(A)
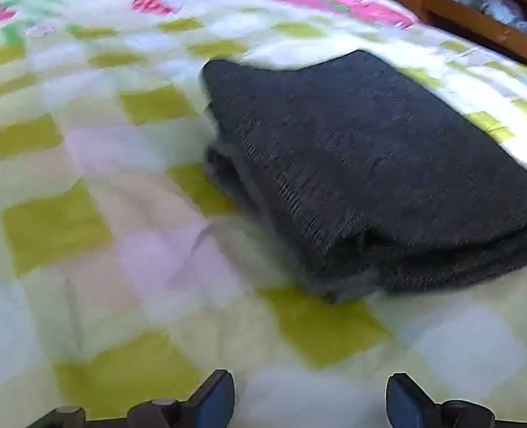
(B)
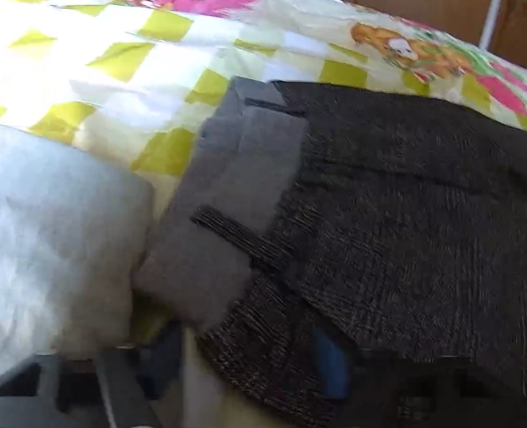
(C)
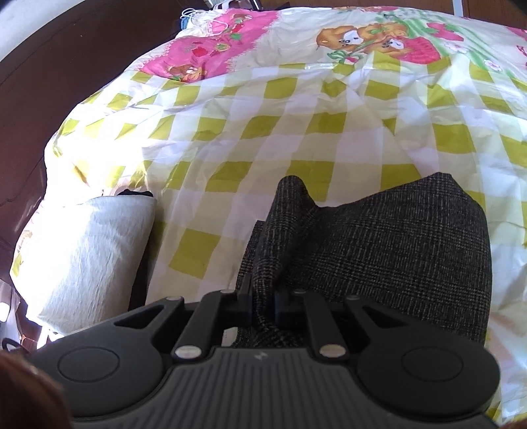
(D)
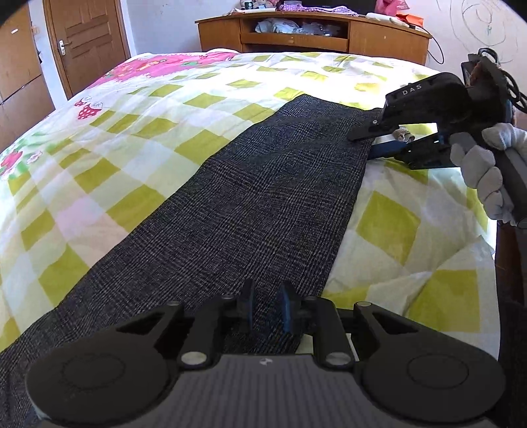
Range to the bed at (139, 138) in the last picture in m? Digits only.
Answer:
0.302
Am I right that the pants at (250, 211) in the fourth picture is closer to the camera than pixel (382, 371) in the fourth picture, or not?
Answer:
No.
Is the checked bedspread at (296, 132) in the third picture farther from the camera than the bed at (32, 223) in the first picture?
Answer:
Yes.
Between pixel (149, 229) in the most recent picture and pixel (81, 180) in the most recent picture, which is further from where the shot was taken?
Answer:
pixel (81, 180) in the most recent picture
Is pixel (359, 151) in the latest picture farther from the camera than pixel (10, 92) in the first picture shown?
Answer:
No.
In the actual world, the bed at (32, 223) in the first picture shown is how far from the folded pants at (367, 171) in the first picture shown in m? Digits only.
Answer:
0.189
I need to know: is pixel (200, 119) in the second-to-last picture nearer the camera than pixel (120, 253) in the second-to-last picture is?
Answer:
No.
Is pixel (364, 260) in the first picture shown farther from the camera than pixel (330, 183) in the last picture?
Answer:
No.
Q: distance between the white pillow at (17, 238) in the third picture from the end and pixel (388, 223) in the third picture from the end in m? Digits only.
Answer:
0.188
